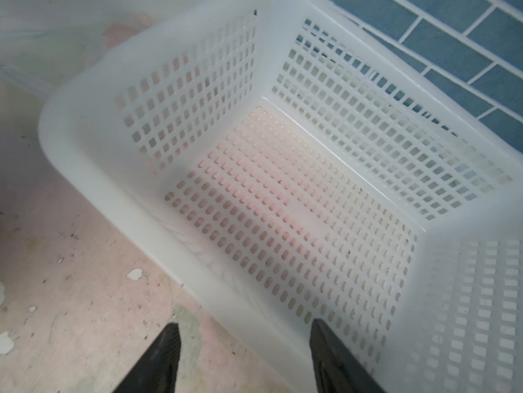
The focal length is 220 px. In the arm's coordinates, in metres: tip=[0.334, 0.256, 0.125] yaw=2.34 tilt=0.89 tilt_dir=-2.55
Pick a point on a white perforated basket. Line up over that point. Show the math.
White perforated basket: pixel (307, 184)
Going straight down, the gripper lands at: (213, 320)
Error right in the picture ≈ 0.109 m
Error up in the picture ≈ 0.135 m
Picture right, in the arm's axes = (cos(yaw), sin(yaw)) = (cos(2.34), sin(2.34)) = (-0.696, 0.718)
Picture up, in the arm's axes = (-sin(yaw), cos(yaw)) = (-0.718, -0.696)
Move = error right × picture right + error up × picture up = 0.109 × (-0.696, 0.718) + 0.135 × (-0.718, -0.696) = (-0.173, -0.016) m
Goal = tip + move = (0.334, 0.256) + (-0.173, -0.016) = (0.161, 0.240) m
Distance to move = √((-0.173)² + (-0.016)²) = 0.174 m
Lined up to begin with (within 0.02 m)? 0.174 ≥ 0.02, so no
